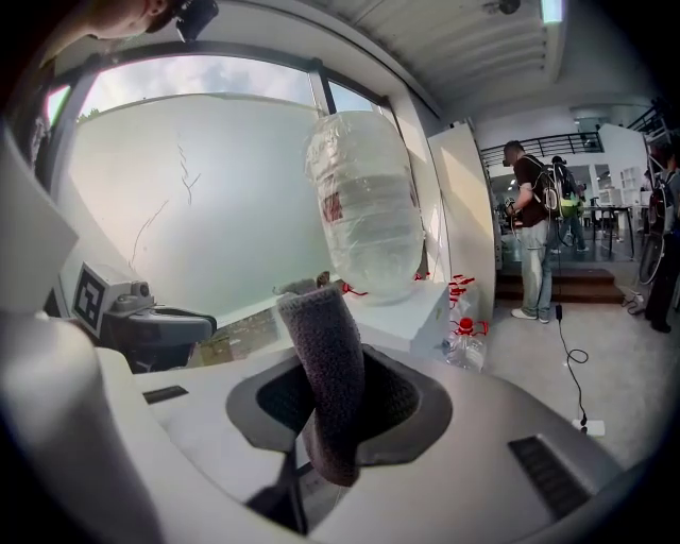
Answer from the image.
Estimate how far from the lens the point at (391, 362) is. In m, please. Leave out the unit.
0.075
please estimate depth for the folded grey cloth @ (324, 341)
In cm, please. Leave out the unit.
7.0
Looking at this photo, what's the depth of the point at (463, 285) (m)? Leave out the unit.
1.148
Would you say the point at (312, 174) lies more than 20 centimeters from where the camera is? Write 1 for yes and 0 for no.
1
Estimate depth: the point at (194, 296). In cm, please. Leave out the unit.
55.1
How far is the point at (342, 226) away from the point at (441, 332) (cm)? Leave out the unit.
38.9
